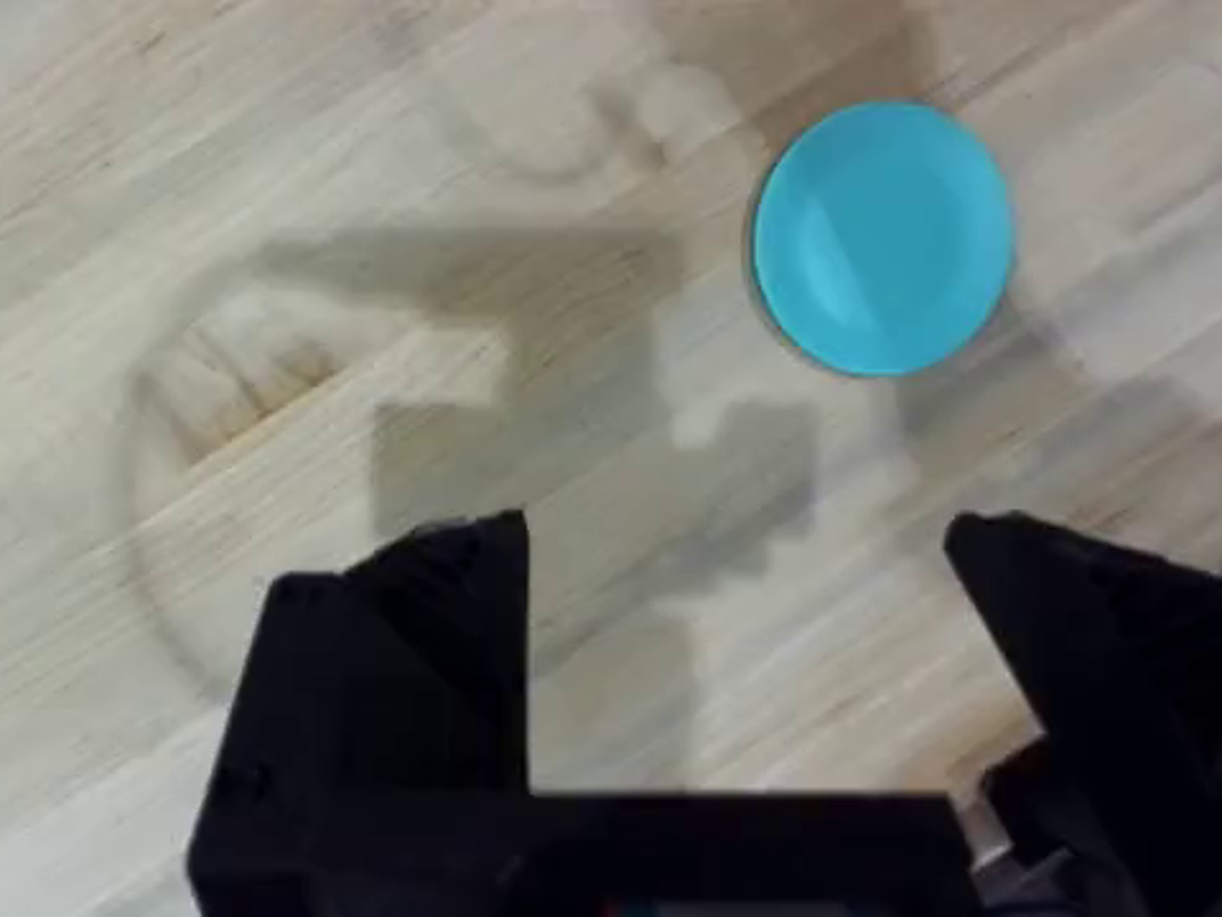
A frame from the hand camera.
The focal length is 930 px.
Input: Width of the turquoise plate greater than 7 centimetres?
Output: Yes
Input: How far does the turquoise plate near (x=887, y=235) sit from the light wood table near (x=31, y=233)?
Output: 35.2 centimetres
